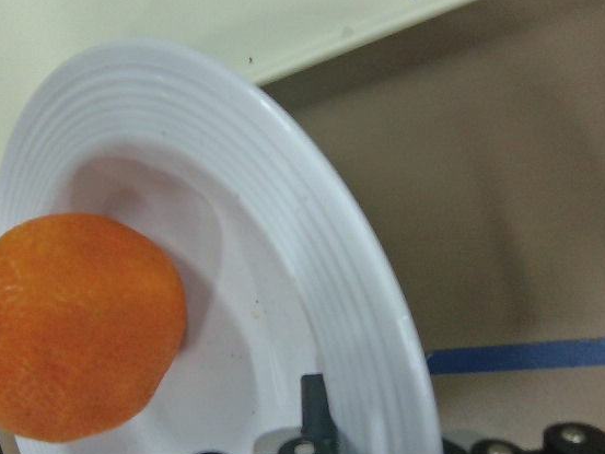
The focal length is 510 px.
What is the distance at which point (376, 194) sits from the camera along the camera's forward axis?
0.192 m

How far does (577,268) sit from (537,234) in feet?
0.053

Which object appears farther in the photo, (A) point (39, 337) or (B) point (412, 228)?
(B) point (412, 228)

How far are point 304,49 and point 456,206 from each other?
0.265 ft

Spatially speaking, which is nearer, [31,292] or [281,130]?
[281,130]

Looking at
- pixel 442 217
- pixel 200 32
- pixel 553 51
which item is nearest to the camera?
pixel 553 51

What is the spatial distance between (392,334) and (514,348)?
3.43 inches

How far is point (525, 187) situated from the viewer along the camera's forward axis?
0.169m

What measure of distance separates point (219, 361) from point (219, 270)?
36 millimetres

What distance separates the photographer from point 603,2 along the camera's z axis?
15.1cm

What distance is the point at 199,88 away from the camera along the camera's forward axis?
13.3cm

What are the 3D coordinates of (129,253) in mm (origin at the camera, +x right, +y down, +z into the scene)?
(-62, 9, 182)

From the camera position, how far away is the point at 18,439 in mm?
221

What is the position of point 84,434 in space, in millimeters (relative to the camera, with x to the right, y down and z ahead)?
(-76, 73, 178)

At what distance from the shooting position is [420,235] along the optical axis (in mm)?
187

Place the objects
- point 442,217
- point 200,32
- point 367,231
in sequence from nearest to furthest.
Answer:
1. point 367,231
2. point 442,217
3. point 200,32

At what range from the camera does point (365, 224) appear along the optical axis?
4.53 inches

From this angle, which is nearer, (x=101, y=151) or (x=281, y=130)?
(x=281, y=130)

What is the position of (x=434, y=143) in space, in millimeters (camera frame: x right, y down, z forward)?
(46, -29, 179)

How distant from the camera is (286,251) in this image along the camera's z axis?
12.9cm

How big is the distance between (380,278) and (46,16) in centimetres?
22.6

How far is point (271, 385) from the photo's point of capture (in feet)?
0.570

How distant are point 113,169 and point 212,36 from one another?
0.073m
